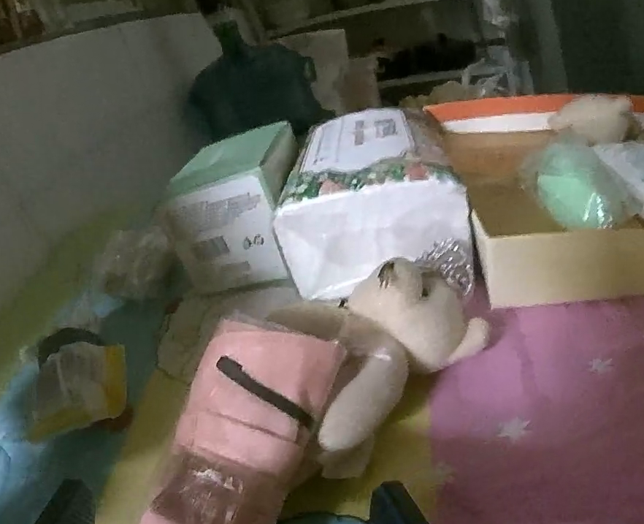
As far as I can tell, the spot at pixel (x=120, y=435) is 7.0 inches from the camera.
The estimated depth of the spot at pixel (x=506, y=439) from the camera is 5.2 inches.
The photo places the spot at pixel (x=569, y=370) at a depth of 5.8 inches.
From the viewpoint of this photo, the spot at pixel (x=468, y=63) is 71.6 inches away.
The distance from the camera to the spot at pixel (x=553, y=244) comes out to 6.3 inches.
The spot at pixel (x=520, y=65) sits 72.9 inches from the camera.
